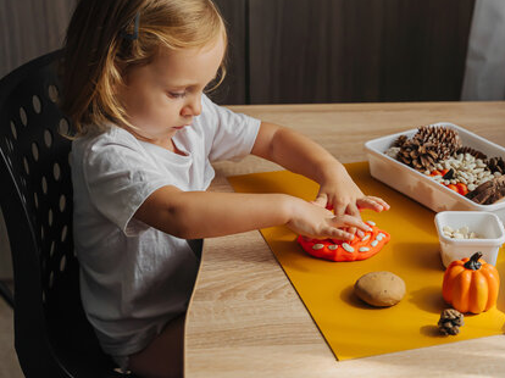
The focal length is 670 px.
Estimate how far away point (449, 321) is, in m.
0.781
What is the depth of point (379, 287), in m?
0.824
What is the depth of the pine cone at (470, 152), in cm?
116.8
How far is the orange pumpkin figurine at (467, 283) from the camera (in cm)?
81.5
